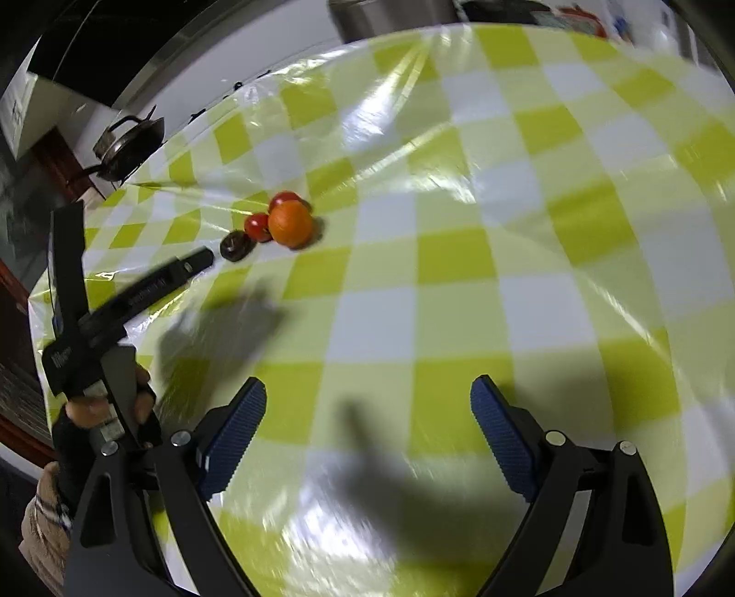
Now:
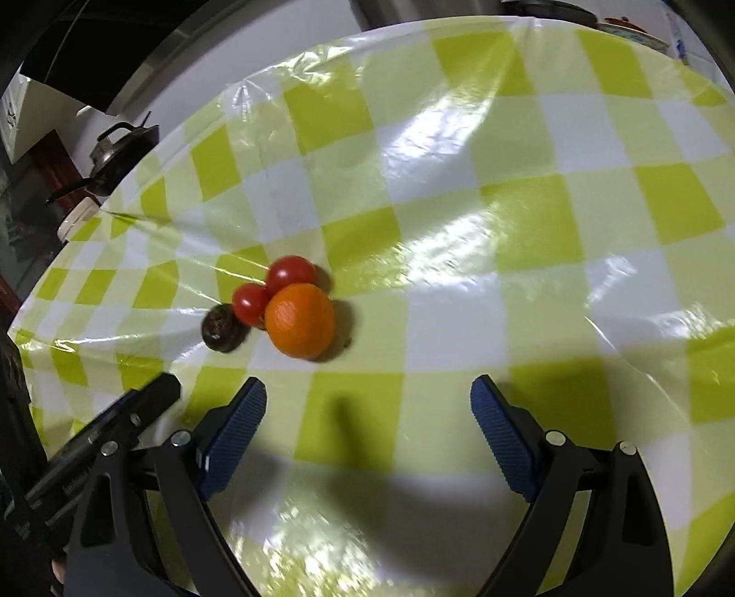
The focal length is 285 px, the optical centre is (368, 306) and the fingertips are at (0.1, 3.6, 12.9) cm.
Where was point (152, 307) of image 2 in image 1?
[179, 241]
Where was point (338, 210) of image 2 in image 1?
[316, 162]
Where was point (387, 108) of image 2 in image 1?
[345, 97]
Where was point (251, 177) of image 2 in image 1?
[259, 146]
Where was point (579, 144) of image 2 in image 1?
[470, 106]
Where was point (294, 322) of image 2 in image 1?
[287, 219]
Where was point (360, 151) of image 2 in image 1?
[330, 125]
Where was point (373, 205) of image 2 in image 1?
[337, 156]
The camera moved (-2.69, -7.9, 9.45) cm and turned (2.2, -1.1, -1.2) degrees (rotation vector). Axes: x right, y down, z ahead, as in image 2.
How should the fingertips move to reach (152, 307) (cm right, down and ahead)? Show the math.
Match in image 1: (179, 241)
Lens distortion: too large to triangulate
Estimated depth ≈ 22.3 cm
Right of the camera ≈ -21.5 cm
Down from the camera ≈ 0.1 cm
From the fingertips = (right, down, depth) − fingertips = (-21.5, 0.1, 22.3) − (0.1, 3.6, 12.9) = (-21.6, -3.5, 9.4) cm
If I closed now, would that point be between the fingertips? no
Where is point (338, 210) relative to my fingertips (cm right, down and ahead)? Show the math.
Match in image 1: (316, 162)
Lens distortion: too large to triangulate
Estimated depth ≈ 18.9 cm
Right of the camera ≈ -2.1 cm
Down from the camera ≈ -6.6 cm
From the fingertips = (right, down, depth) − fingertips = (-2.1, -6.6, 18.9) − (0.1, 3.6, 12.9) = (-2.2, -10.2, 6.0) cm
If I closed now, would that point be between the fingertips? no
